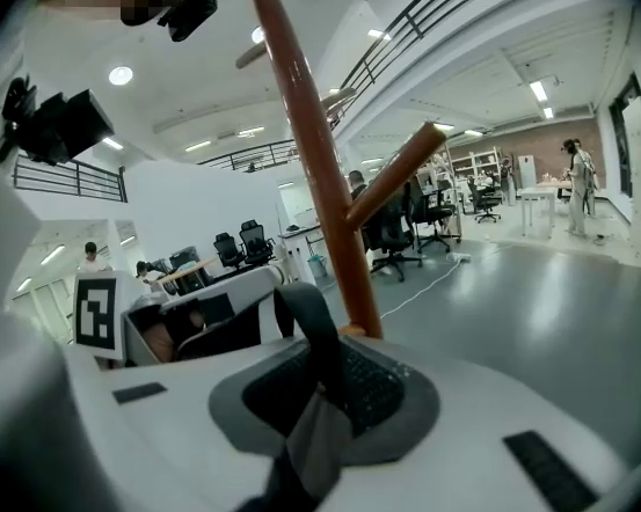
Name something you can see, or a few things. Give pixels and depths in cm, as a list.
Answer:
- pole (308, 151): 12.2 cm

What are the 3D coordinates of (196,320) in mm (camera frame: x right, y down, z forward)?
(-102, 54, 124)

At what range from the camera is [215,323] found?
129 mm

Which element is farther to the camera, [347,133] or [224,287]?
[347,133]

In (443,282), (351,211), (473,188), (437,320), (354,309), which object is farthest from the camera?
(473,188)

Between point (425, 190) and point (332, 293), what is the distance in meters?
2.084

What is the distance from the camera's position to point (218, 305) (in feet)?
0.429

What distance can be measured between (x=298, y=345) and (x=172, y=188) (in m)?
5.272

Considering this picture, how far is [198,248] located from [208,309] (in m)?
4.575

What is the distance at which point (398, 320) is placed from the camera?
4.094 feet

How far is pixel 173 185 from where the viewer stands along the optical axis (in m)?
3.456

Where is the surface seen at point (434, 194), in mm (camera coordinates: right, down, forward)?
(1607, -872, 2133)

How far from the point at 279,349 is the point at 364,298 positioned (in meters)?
0.090

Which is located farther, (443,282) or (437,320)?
(443,282)

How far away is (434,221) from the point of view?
206.5 cm

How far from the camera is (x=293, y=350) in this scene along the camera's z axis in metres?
0.084

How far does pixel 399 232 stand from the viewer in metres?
1.673

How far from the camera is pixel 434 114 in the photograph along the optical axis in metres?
2.704
